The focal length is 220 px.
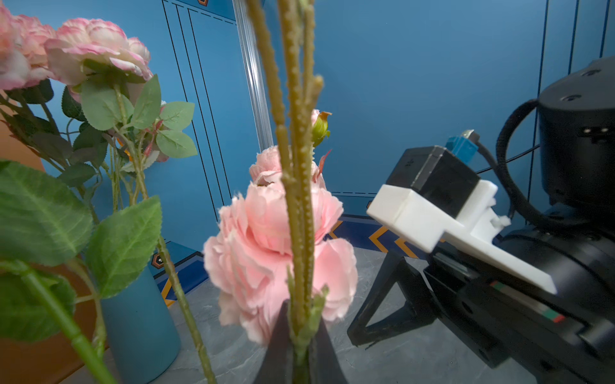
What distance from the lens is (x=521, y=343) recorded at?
104 mm

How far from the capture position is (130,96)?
0.692 feet

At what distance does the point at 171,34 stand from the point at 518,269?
0.81m

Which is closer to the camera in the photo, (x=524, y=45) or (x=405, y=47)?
(x=524, y=45)

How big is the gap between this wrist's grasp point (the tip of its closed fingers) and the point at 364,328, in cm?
11.8

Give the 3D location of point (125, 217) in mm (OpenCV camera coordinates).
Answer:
(-104, 17, 129)

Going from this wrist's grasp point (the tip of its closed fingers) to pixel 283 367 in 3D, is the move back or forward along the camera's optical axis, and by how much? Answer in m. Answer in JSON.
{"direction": "back", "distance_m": 0.034}

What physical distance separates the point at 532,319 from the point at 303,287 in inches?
4.53

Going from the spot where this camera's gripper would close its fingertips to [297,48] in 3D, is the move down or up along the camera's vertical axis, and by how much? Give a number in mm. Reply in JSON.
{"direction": "up", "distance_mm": 81}

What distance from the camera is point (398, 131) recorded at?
59.9 cm

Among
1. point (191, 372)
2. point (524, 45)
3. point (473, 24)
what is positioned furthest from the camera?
point (473, 24)

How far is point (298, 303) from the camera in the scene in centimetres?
7.5

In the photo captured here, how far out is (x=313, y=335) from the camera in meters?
0.07

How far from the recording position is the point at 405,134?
590 millimetres

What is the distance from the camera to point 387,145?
0.63 metres

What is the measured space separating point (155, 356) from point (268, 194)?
46.9 cm

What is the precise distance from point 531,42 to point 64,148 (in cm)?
76.4

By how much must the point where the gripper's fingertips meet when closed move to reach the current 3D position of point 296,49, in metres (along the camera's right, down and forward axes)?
(0.000, -0.081, -0.044)

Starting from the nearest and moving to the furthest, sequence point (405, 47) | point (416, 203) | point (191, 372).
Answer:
point (416, 203)
point (191, 372)
point (405, 47)

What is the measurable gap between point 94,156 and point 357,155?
60.9 centimetres

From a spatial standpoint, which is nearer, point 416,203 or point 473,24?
point 416,203

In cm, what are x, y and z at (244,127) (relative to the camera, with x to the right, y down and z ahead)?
(-20.8, -21.2, 81.1)

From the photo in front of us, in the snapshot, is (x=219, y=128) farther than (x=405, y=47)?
Yes

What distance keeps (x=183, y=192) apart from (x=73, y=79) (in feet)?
1.60

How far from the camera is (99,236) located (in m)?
0.12

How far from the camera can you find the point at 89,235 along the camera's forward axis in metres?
0.13

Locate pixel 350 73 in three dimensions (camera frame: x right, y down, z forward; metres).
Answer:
(0.150, -0.315, 0.631)
